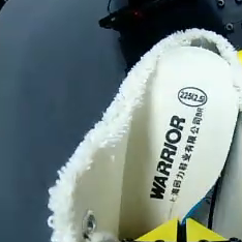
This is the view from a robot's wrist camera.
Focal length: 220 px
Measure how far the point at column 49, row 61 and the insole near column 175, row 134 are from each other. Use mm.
230 mm
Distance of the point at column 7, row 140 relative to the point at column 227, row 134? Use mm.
278 mm
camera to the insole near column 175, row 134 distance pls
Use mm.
111 mm
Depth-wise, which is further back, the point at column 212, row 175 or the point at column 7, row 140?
the point at column 7, row 140
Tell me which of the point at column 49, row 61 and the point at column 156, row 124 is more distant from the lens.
the point at column 49, row 61
